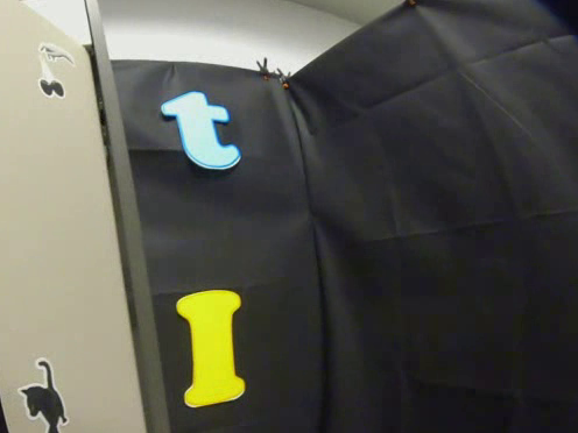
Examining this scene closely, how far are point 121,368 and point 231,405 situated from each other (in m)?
0.730

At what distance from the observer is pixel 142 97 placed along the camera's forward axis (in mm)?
974

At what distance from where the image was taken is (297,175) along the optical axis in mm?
1164

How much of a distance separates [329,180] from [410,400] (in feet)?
2.305

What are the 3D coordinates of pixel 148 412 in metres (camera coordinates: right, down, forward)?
(-0.119, 0.208, 0.286)

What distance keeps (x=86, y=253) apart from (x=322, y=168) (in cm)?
95.0

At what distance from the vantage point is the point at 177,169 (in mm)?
948

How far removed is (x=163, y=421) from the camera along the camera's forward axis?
11.49 inches

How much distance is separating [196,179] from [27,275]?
80.9cm

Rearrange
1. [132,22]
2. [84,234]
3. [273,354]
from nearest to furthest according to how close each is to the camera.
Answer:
[84,234] → [273,354] → [132,22]

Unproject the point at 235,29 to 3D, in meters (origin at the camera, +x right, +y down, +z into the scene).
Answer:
(-0.114, -0.870, 1.374)

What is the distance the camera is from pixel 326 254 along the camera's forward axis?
3.619 ft

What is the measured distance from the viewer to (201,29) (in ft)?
4.183

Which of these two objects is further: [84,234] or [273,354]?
[273,354]

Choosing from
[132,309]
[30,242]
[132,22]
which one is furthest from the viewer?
[132,22]

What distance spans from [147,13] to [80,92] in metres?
1.179

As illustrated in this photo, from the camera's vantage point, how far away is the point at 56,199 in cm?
23.2

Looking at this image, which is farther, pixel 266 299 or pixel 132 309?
pixel 266 299

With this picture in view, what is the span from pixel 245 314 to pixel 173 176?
17.72 inches

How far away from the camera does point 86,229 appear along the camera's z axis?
26.7 centimetres

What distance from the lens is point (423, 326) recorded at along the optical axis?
32.92 inches

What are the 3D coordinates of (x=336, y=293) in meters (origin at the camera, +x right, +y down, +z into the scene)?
(0.143, 0.238, 1.059)

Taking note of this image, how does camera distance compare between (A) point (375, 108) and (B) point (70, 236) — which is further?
(A) point (375, 108)
